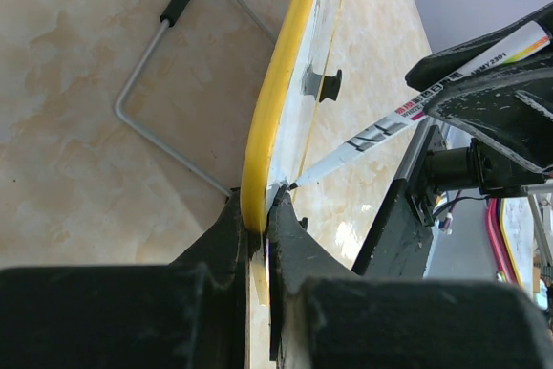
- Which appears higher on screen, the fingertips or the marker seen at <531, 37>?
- The marker seen at <531, 37>.
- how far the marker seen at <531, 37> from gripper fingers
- About 12.7 cm.
